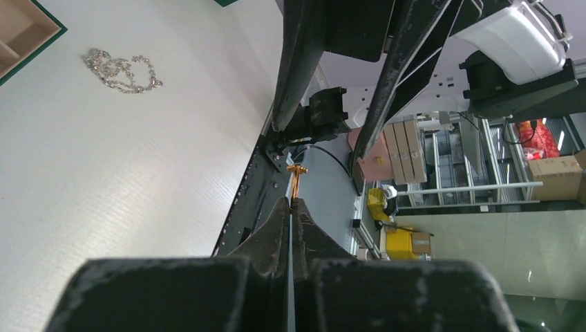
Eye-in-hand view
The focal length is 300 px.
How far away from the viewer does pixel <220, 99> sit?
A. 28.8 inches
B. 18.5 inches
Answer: B
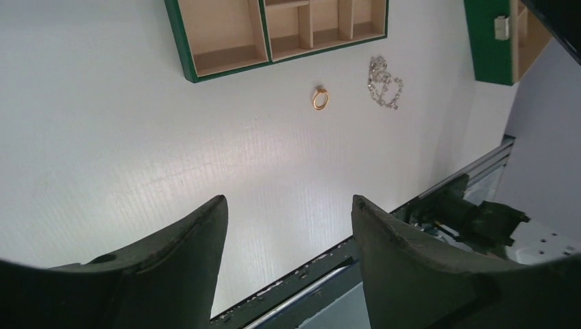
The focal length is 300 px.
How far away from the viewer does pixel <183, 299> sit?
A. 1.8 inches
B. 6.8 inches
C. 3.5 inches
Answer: C
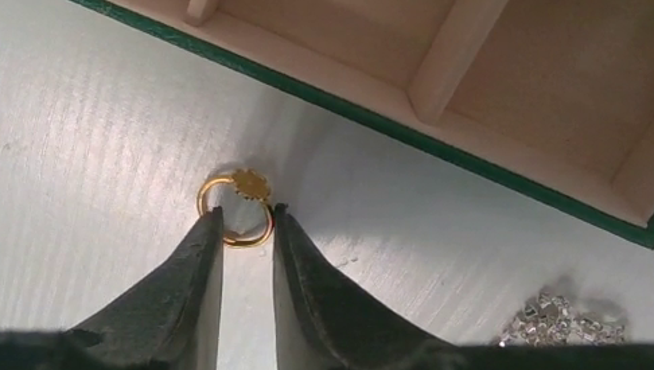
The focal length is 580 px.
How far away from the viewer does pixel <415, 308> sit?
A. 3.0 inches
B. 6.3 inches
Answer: B
